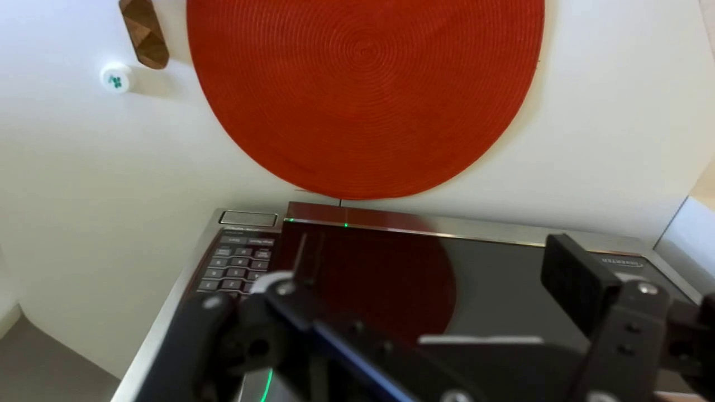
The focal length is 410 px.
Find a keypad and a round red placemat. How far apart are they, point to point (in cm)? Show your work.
Keypad: pixel (237, 264), depth ≈ 41.6 cm
Round red placemat: pixel (366, 90), depth ≈ 46.5 cm
Difference across the image ≈ 23.2 cm
Depth difference = 46.5 − 41.6 = 4.9 cm
Total distance = √(difference across the image² + depth difference²) = √(23.2² + 4.9²) = 23.7 cm
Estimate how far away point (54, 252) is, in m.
0.574
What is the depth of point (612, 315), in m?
0.096
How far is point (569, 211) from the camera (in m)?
0.561
